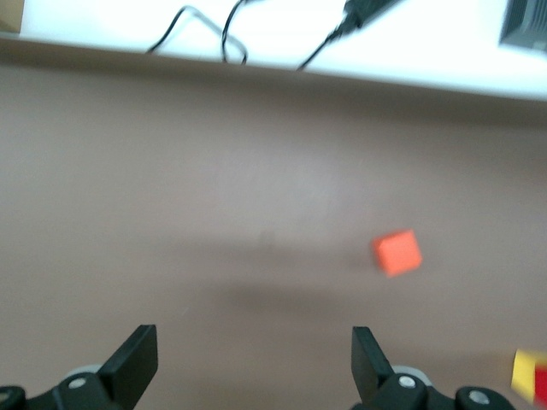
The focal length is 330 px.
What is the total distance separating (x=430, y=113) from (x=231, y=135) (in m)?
0.319

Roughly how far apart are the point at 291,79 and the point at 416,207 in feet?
0.936

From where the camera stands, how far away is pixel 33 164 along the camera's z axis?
1.756ft

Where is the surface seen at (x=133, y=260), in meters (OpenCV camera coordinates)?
(-0.230, 0.083, 0.532)

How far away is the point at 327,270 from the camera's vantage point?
20.71 inches

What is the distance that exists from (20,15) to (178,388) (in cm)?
65.2

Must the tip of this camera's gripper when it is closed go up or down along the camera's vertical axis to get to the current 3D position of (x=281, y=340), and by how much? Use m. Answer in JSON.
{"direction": "down", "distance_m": 0.148}

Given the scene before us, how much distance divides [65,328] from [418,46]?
2.383 ft

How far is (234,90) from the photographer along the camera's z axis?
529 millimetres

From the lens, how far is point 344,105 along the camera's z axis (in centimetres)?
52.6

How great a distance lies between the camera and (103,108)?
533 millimetres

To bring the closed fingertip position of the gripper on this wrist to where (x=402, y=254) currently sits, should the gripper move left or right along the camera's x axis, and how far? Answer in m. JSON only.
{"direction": "right", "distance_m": 0.193}

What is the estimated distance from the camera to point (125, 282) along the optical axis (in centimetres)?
53.2

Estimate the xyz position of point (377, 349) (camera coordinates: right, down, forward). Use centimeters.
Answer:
(3.9, 5.4, 12.7)

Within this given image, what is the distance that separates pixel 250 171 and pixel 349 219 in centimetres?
17.5

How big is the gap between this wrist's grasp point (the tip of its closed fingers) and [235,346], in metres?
0.401

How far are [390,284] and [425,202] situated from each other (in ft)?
0.460

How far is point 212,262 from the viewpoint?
529 mm

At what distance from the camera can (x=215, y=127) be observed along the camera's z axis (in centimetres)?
52.9

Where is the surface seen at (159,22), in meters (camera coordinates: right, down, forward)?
(-0.188, -0.300, 0.529)

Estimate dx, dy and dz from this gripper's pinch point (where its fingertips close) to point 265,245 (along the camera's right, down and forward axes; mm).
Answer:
(-7, -4, 364)

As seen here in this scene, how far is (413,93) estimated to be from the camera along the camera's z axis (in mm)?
523
